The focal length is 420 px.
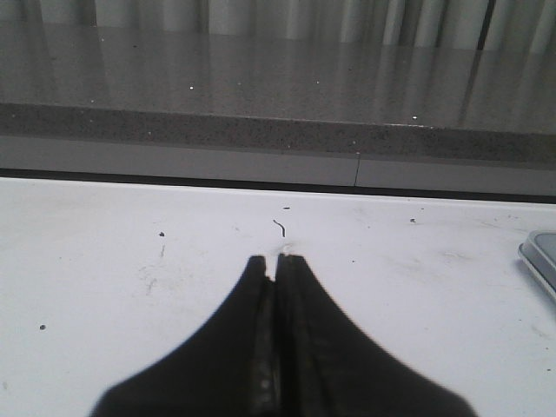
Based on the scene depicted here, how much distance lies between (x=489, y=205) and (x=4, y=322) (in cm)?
52.3

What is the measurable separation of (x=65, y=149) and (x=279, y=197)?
269 mm

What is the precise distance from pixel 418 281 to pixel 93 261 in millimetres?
300

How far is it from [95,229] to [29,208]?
3.68 inches

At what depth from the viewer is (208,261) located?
15.98 inches

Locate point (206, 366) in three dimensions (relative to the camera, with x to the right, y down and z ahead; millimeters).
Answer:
(-11, 28, 67)

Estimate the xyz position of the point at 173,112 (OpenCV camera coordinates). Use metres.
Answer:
(-0.124, -0.090, 0.502)

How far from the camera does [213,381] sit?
0.062m

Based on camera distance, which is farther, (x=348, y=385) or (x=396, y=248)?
(x=396, y=248)

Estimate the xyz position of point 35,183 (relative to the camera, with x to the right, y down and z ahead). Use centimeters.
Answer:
(-29.7, -0.7, 52.5)

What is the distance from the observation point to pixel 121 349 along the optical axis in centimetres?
30.7

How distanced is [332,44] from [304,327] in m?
1.029

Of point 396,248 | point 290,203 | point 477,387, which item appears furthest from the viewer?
point 290,203

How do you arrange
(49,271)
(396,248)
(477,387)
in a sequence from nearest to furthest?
(477,387), (49,271), (396,248)

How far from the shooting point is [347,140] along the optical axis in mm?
512

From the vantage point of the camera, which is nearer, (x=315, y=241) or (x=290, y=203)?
(x=315, y=241)

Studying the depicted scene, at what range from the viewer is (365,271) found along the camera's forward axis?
0.405 m

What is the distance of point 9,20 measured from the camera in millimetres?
1071

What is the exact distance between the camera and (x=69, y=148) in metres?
0.526

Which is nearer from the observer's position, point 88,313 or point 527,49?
point 88,313

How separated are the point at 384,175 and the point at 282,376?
18.87 inches

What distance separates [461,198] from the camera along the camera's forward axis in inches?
21.79

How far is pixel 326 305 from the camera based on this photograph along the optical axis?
0.303ft
